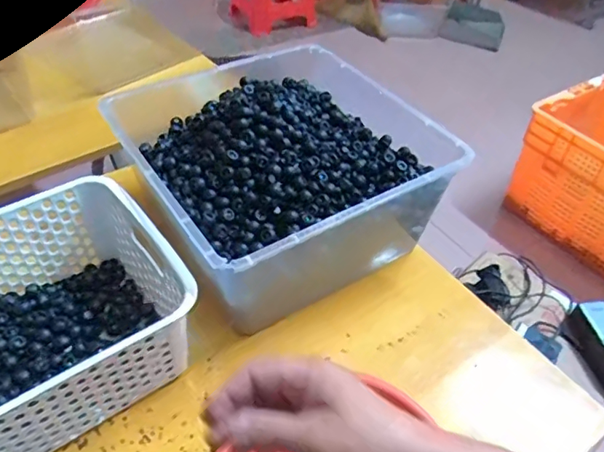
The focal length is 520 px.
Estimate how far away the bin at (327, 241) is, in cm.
60.4
